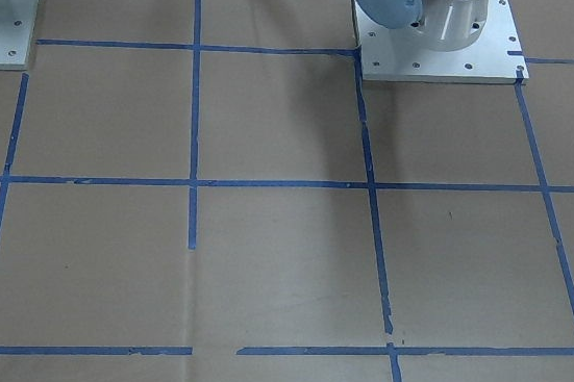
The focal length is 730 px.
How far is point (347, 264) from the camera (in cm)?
91.8
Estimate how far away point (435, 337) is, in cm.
87.4
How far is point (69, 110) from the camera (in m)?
1.02
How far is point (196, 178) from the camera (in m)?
0.97
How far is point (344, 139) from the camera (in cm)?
102.2
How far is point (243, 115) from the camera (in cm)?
103.4
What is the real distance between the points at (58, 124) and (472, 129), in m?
0.59
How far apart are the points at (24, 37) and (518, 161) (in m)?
0.74
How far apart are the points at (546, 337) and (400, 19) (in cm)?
43.2
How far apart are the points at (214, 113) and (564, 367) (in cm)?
56.3
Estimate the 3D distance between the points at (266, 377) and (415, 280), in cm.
23.0
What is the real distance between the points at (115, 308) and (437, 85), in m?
0.58
